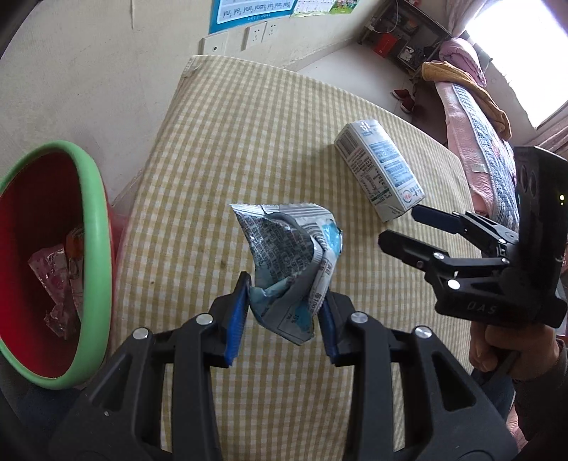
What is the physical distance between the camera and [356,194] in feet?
0.74

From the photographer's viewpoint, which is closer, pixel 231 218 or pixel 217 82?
pixel 231 218

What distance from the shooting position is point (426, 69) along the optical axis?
884mm

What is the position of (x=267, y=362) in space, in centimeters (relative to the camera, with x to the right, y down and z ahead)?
(-1.2, 11.4, 15.0)

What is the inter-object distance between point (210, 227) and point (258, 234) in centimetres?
7.7

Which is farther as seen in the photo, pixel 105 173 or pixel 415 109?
pixel 415 109

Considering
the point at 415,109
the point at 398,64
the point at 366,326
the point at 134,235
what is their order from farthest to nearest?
1. the point at 398,64
2. the point at 415,109
3. the point at 134,235
4. the point at 366,326

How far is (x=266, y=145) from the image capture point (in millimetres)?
212

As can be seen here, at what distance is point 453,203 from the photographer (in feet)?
0.97

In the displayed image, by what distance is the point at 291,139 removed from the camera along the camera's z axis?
0.737 feet

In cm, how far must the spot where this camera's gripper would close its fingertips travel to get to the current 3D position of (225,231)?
6.9

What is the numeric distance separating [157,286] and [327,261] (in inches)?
5.12

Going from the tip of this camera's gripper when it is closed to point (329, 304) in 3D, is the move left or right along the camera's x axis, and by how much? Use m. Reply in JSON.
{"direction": "right", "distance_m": 0.021}

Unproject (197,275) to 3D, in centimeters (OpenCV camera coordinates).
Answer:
(-6.6, 4.1, 15.7)

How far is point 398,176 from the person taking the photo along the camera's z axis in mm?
202

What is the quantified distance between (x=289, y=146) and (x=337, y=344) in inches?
7.76

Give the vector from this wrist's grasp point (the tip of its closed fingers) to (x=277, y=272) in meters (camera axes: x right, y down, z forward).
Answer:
(-0.002, -0.010, -0.024)

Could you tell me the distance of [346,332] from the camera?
0.07 m

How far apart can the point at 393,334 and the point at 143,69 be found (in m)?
0.51

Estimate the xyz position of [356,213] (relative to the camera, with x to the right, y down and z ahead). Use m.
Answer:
(0.077, -0.009, 0.219)

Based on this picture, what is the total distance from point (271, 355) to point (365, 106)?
13.80 inches

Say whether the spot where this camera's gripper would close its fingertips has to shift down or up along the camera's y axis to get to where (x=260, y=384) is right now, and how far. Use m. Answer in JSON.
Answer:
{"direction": "down", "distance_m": 0.098}

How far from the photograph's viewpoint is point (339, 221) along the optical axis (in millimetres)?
210

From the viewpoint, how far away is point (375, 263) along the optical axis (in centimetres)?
20.8

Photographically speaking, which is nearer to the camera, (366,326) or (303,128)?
(366,326)

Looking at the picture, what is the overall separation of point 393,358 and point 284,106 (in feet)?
0.86

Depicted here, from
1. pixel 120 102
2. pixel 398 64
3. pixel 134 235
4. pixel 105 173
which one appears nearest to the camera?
pixel 134 235
